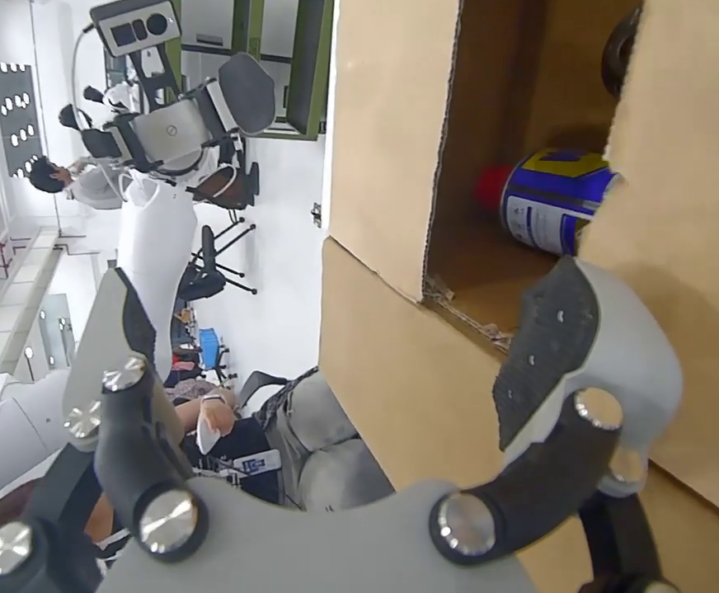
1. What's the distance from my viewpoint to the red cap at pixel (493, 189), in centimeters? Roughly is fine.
28 cm.
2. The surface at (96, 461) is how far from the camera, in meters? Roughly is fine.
0.07 m.
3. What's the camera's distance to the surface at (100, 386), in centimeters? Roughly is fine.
8 cm.
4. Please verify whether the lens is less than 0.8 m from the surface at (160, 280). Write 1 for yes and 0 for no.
1
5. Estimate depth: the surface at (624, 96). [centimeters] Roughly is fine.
10 cm.
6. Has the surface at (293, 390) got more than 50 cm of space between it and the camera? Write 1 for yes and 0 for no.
1
